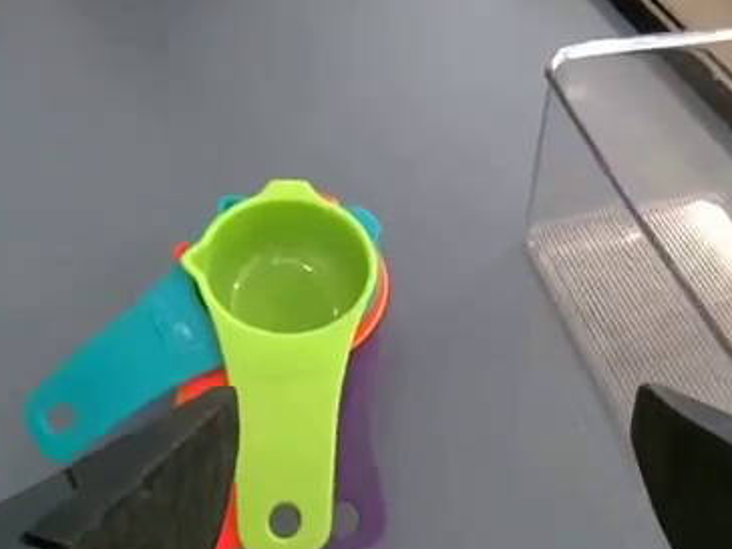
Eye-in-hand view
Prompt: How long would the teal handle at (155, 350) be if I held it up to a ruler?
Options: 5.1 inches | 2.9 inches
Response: 2.9 inches

